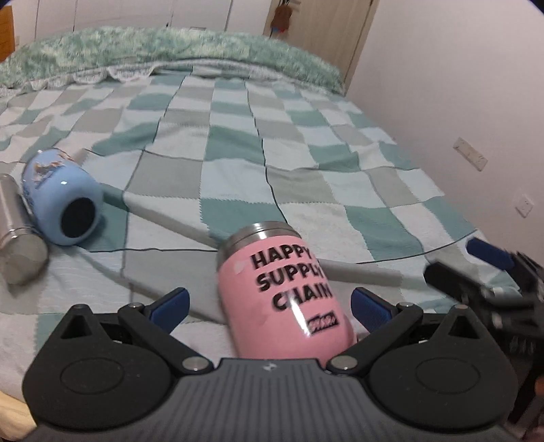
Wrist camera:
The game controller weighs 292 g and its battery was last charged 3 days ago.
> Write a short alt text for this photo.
Cups and a game controller lie on a bed in a room with pale walls.
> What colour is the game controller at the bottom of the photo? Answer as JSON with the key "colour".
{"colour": "black"}
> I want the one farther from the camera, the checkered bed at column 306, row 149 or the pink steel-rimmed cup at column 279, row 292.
The checkered bed.
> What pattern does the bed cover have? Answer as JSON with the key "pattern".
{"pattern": "checkered"}
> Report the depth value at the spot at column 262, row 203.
~0.335 m.
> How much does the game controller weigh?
292 g
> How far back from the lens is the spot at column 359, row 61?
~1.941 m.
